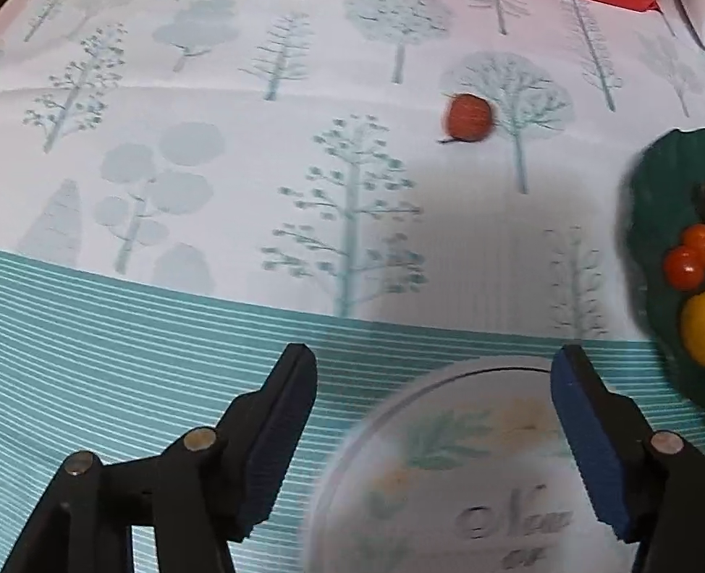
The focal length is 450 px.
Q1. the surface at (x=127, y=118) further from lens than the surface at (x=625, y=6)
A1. No.

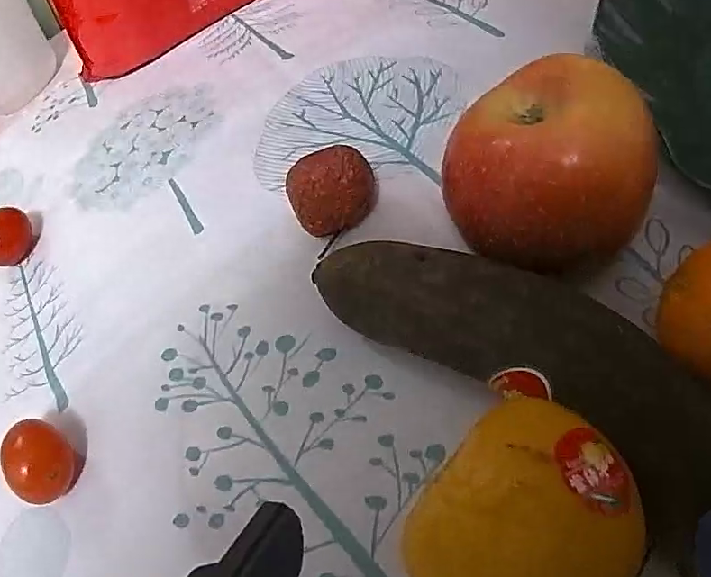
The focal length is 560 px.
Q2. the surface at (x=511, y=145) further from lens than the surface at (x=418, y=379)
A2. No.

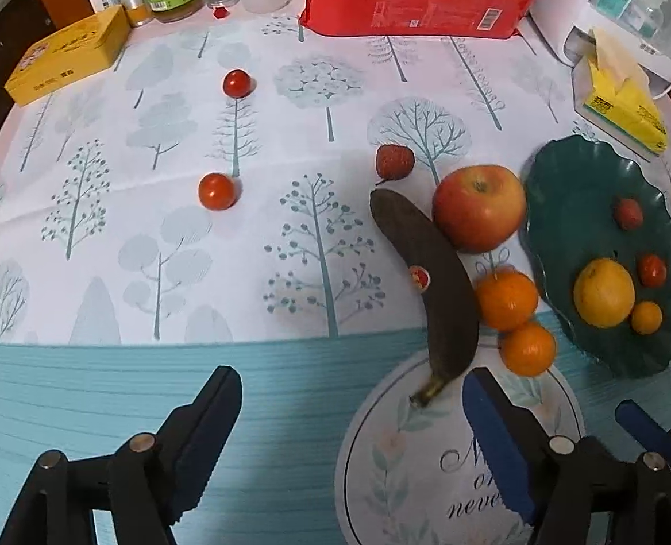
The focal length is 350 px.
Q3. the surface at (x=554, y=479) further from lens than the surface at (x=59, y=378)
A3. No.

